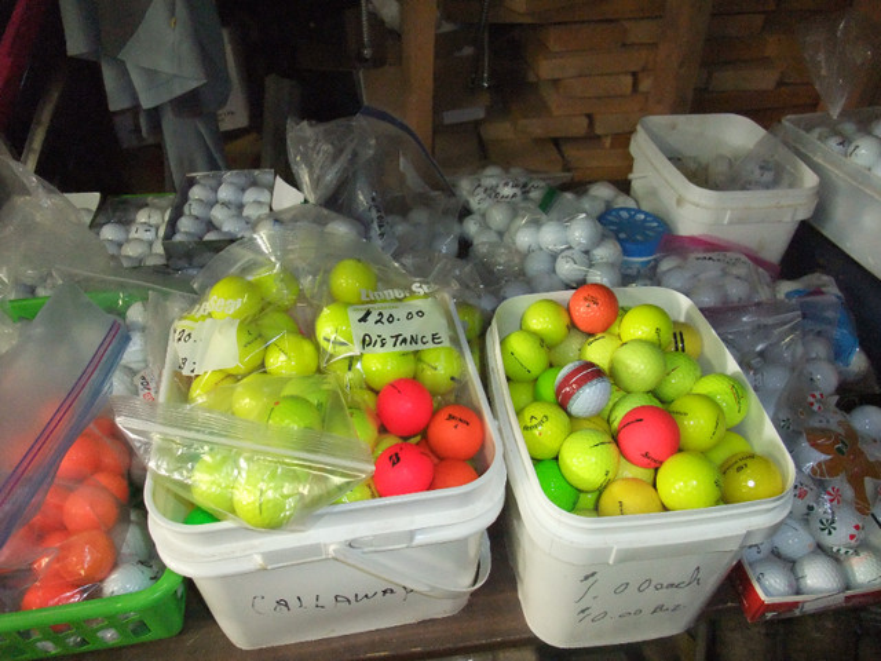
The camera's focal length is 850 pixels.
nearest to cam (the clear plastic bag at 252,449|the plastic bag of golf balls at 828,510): clear plastic bag
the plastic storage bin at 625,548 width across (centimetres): 19.1
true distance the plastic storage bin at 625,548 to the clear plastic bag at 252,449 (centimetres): 25.4
